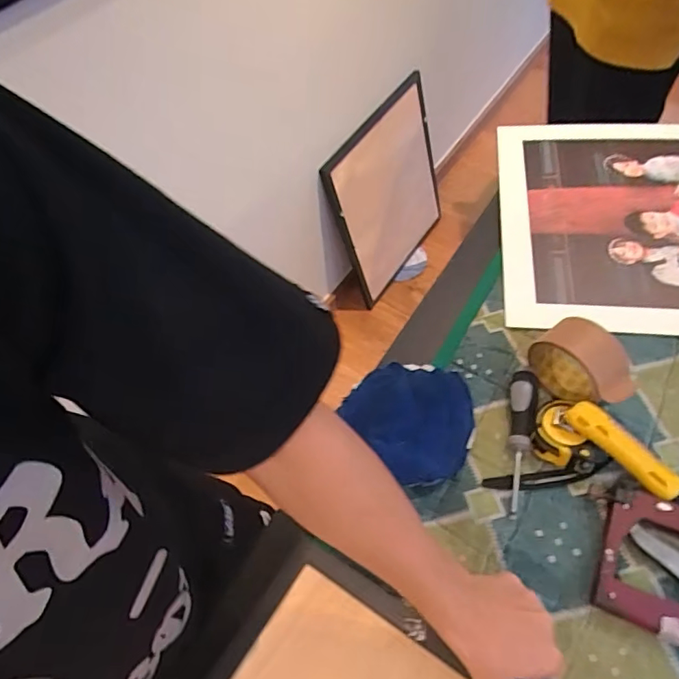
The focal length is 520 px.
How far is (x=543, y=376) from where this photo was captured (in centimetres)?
60.0

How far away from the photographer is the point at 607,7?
0.98 meters

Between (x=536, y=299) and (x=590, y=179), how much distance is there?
25.6 centimetres

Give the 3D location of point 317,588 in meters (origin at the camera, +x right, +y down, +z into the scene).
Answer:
(-0.022, 0.241, 0.498)

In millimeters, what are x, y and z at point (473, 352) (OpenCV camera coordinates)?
(165, 16, 635)

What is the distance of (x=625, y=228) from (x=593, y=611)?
49.3 centimetres

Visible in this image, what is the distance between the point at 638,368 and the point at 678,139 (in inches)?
16.91

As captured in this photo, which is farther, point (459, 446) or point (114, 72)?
point (114, 72)

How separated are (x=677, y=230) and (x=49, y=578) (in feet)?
2.62

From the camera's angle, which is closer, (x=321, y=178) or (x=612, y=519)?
(x=612, y=519)

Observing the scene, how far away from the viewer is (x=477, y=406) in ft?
1.97

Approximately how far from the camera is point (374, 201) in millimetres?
1494

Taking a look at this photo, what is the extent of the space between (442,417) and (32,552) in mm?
435

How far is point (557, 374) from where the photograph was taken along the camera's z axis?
2.000 ft

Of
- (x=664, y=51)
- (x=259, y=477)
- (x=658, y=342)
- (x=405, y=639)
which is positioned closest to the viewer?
(x=259, y=477)

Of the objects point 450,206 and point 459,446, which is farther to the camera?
point 450,206

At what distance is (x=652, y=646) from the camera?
0.45 metres

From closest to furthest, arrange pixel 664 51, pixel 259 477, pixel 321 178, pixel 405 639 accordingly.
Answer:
pixel 259 477 < pixel 405 639 < pixel 664 51 < pixel 321 178

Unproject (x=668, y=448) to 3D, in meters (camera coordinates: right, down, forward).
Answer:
(0.350, 0.117, 0.549)

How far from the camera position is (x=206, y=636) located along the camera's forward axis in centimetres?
48.8

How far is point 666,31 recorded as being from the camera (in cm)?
98.4

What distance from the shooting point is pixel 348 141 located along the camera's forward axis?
4.145ft

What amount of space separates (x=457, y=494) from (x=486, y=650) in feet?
0.55
